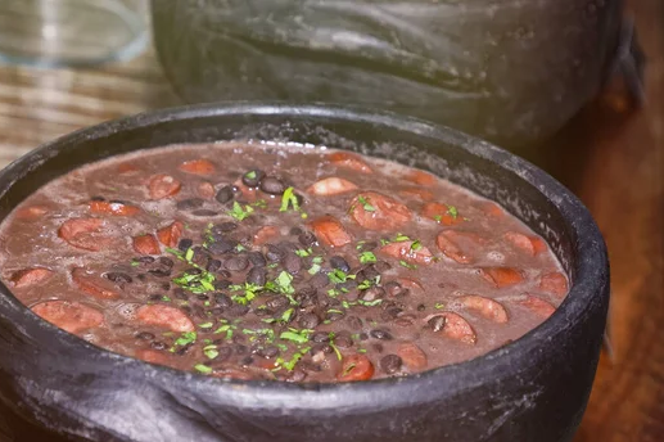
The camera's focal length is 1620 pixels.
The food in bowl has a depth from the camera of 651 mm.
The camera is separated from the sliced sausage located at (68, 315) by 595 mm.
The spot at (296, 57) is at a depth of 853 mm.
The spot at (434, 292) appears at a camera distance of 635 mm.
The segment joining the food in bowl located at (278, 262) and the sliced sausage located at (68, 315) has a length of 97 mm.
